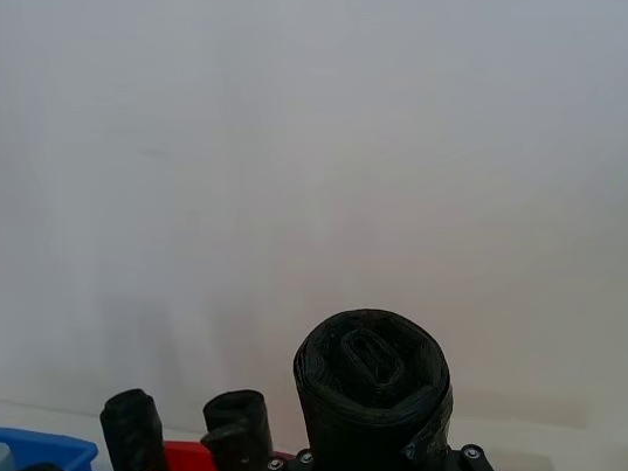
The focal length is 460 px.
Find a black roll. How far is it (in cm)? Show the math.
Location: (370, 372)
Edge pixels: (307, 427), (452, 403)
Span in pixels = √((452 − 307)² + (427 − 403)²) = 147 px
Actual span ≈ 3.8 cm
Distance = focal length × actual span ÷ span in pixels = 460 × 3.8 ÷ 147 = 11.9 cm
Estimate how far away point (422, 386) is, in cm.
11.6
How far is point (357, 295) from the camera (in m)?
0.465
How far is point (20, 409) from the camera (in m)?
0.645
